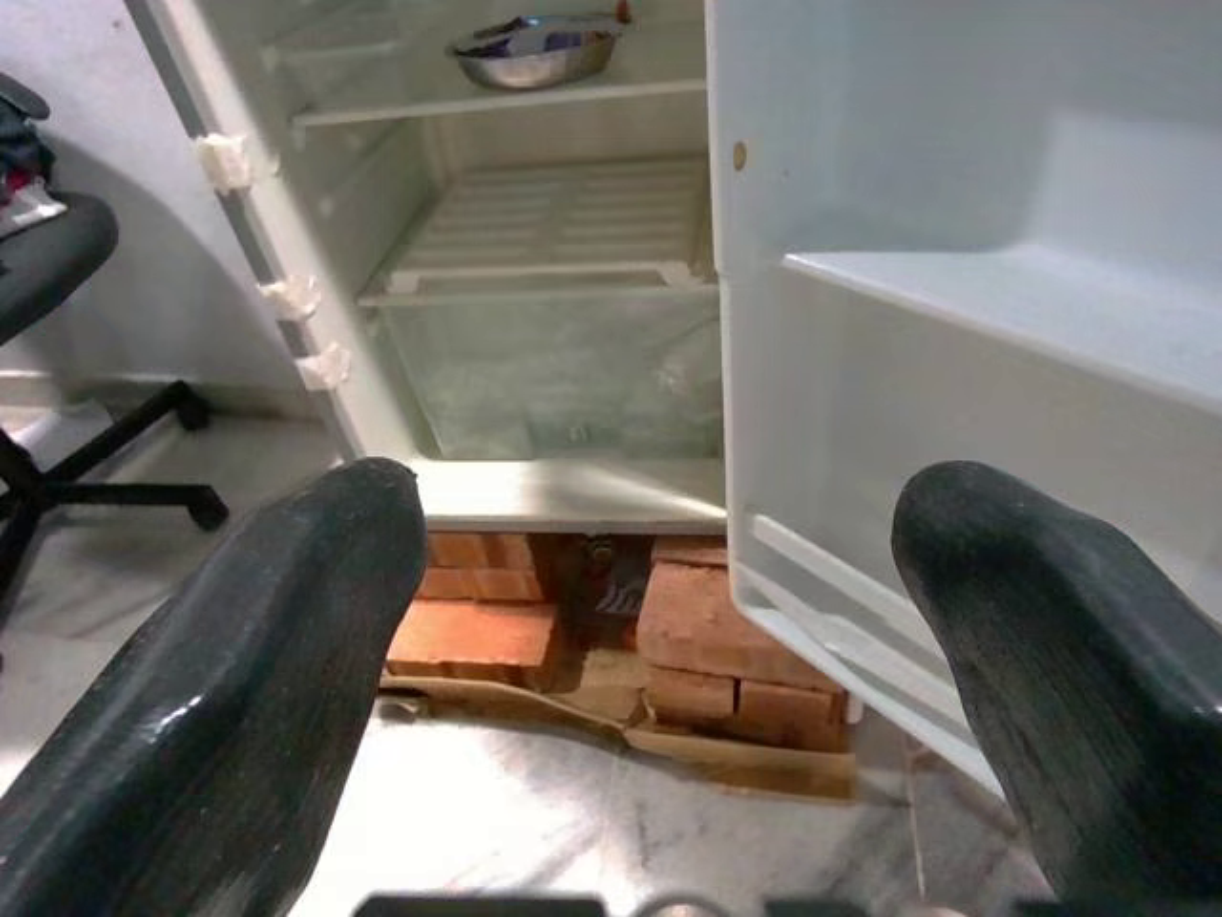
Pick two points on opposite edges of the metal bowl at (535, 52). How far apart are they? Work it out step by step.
True size ≈ 13.7 cm
Edge pixels: (447, 52), (611, 52)
Size in the image = 611 - 447 = 164 px
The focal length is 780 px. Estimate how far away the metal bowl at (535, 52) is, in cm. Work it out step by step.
Depth = focal length · true size / size in the image = 780 · 13.7 / 164 = 65.2 cm
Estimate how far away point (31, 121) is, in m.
1.048
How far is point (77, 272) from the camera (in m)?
1.022
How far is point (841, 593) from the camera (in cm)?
57.0
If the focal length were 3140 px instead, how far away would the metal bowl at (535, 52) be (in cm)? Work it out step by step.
Depth = focal length · true size / size in the image = 3140 · 13.7 / 164 = 262.3 cm
